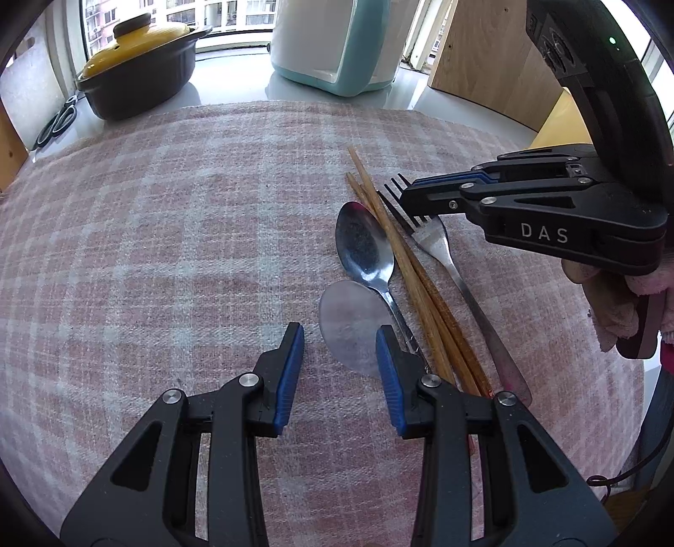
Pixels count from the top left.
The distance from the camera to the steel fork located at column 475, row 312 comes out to 5.9 inches.
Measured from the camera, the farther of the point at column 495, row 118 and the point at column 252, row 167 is the point at column 495, row 118.
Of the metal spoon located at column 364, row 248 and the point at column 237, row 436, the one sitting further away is the metal spoon located at column 364, row 248.
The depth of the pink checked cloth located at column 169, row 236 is 5.3 inches.
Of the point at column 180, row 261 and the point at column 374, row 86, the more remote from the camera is the point at column 374, row 86.
